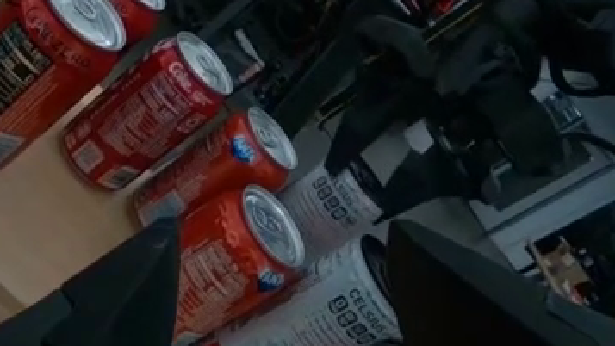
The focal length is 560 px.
From the camera, how far is point (467, 284) (metres)? Digits only.
=> 0.081
From the camera, how far is point (531, 19) (metres)? Digits only.
=> 0.387
From the camera, how far is point (307, 298) (metres)? Digits only.
=> 0.320
From the camera, how far is point (343, 155) (metres)? Digits only.
=> 0.399
From the camera, how far is point (314, 203) (metres)? Digits only.
=> 0.398
From the camera, how far is point (78, 85) (metres)? Digits only.
=> 0.278
What's the spatial distance between point (314, 203) and point (307, 298) (metres)? Digits only.
=> 0.092
